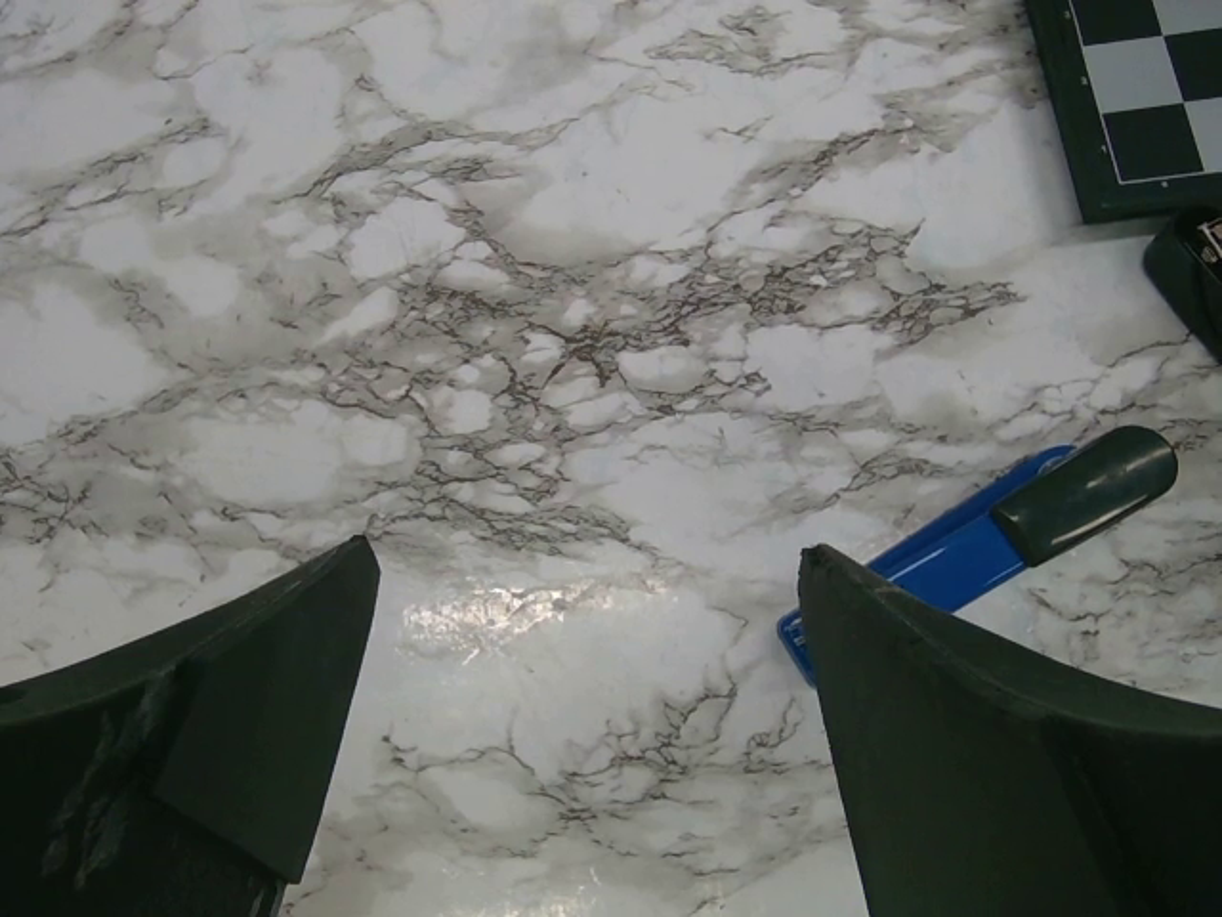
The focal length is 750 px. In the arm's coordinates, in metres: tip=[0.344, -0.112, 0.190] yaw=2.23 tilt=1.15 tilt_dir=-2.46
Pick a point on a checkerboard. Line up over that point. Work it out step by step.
Checkerboard: pixel (1131, 65)
Going straight down, the gripper lands at: (627, 623)
Error right in the image ≈ 0.231 m
Error up in the image ≈ 0.241 m
Image right, in the arm's axes = (cos(yaw), sin(yaw)) = (cos(2.23), sin(2.23)) = (-0.612, 0.790)
Image up, in the arm's axes = (-sin(yaw), cos(yaw)) = (-0.790, -0.612)
Move = error right × image right + error up × image up = 0.231 × (-0.612, 0.790) + 0.241 × (-0.790, -0.612) = (-0.332, 0.035) m
Goal = tip + move = (0.344, -0.112) + (-0.332, 0.035) = (0.012, -0.077) m
Distance to move = √((-0.332)² + 0.035²) = 0.334 m
Lined up before moving (within 0.02 m)? 0.334 ≥ 0.02, so no
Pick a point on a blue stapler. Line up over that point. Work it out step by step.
Blue stapler: pixel (1062, 495)
Going straight down, the gripper lands at: (627, 623)
Error right in the image ≈ 0.154 m
Error up in the image ≈ 0.037 m
Image right, in the arm's axes = (cos(yaw), sin(yaw)) = (cos(2.23), sin(2.23)) = (-0.612, 0.790)
Image up, in the arm's axes = (-sin(yaw), cos(yaw)) = (-0.790, -0.612)
Move = error right × image right + error up × image up = 0.154 × (-0.612, 0.790) + 0.037 × (-0.790, -0.612) = (-0.123, 0.099) m
Goal = tip + move = (0.344, -0.112) + (-0.123, 0.099) = (0.221, -0.013) m
Distance to move = √((-0.123)² + 0.099²) = 0.158 m
Lined up before moving (within 0.02 m)? 0.158 ≥ 0.02, so no
